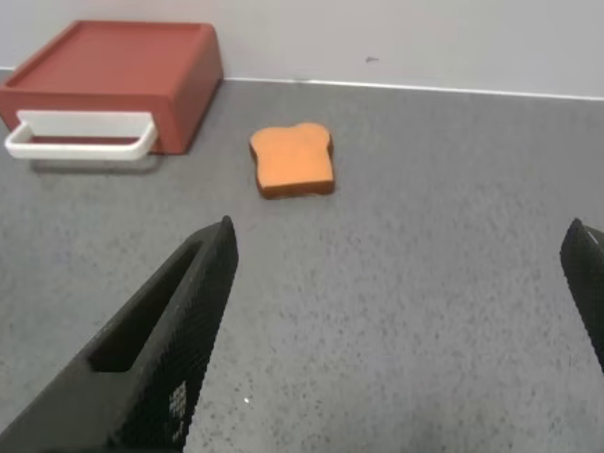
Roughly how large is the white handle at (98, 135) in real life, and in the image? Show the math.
True size ≈ 15.6 cm
Endpoints: (10, 134), (156, 137)
Size in the image = √((156 - 10)² + (137 - 134)²) = 146 px
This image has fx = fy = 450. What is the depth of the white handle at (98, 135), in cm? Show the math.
Depth = focal length · true size / size in the image = 450 · 15.6 / 146 = 48.1 cm
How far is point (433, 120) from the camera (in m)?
0.617
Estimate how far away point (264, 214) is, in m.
0.475
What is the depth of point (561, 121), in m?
0.626
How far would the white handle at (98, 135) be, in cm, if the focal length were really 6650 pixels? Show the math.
Depth = focal length · true size / size in the image = 6650 · 15.6 / 146 = 710.5 cm
